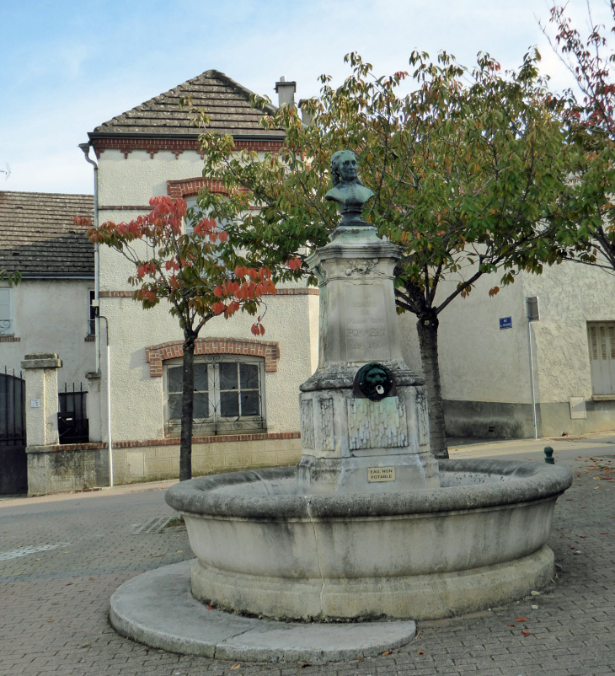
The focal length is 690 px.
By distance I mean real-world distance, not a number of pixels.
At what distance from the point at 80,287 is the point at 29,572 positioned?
11712 millimetres

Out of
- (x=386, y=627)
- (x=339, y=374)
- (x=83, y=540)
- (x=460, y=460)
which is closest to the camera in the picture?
(x=386, y=627)

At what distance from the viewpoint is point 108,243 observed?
9.65 m

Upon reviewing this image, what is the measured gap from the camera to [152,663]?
167 inches

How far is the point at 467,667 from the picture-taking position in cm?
383

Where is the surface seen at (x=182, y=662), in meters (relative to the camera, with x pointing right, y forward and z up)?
(-0.77, 4.21, -1.99)

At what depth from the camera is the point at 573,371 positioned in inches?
615

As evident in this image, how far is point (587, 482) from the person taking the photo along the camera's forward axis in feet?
31.7

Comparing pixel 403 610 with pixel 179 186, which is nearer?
pixel 403 610

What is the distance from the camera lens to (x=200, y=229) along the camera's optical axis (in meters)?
9.42

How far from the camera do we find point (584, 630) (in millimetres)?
4270

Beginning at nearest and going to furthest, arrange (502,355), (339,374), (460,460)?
(339,374) < (460,460) < (502,355)

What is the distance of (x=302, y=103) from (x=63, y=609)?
7346 millimetres

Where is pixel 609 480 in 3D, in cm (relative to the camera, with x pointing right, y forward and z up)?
(428, 973, -201)

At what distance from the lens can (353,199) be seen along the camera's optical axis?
614cm

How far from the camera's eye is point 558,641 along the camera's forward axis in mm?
4117

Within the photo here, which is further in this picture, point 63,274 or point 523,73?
point 63,274

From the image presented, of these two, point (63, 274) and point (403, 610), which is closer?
point (403, 610)

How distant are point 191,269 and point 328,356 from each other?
3.88 metres

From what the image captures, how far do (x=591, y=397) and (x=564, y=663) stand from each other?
12.9 meters

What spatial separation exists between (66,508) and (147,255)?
5162 millimetres

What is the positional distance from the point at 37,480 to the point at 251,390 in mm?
4479

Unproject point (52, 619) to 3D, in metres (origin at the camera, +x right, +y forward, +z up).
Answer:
(-1.98, 5.33, -2.19)
